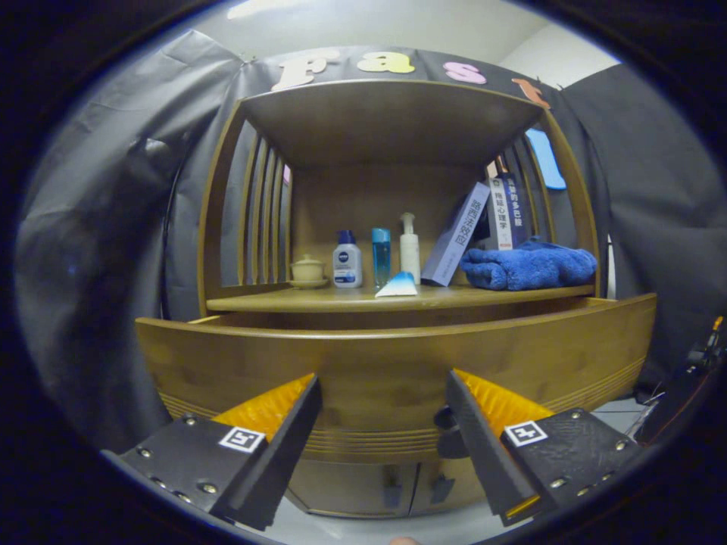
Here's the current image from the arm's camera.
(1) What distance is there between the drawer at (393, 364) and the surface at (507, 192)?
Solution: 18.8 in.
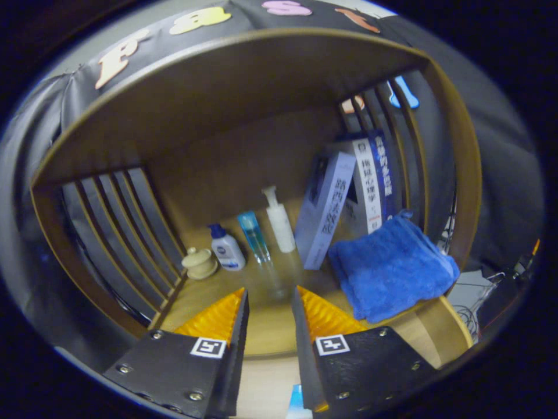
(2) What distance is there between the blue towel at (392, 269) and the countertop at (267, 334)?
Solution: 8.5 in.
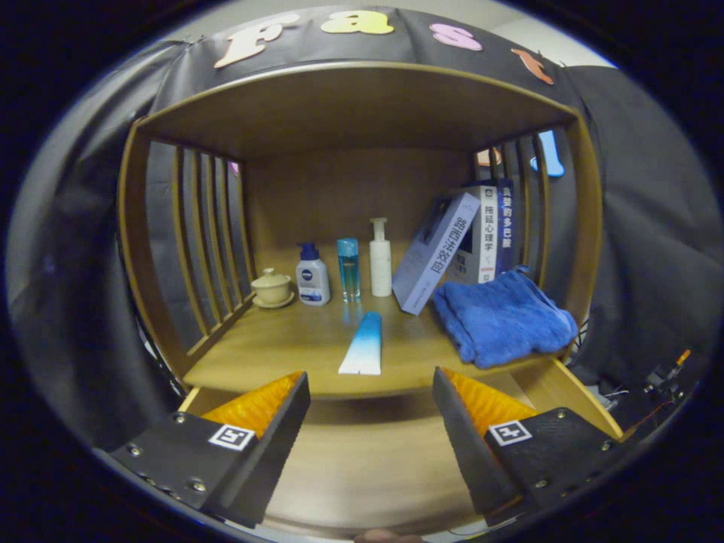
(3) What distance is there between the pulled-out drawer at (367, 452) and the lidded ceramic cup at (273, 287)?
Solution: 14.4 in.
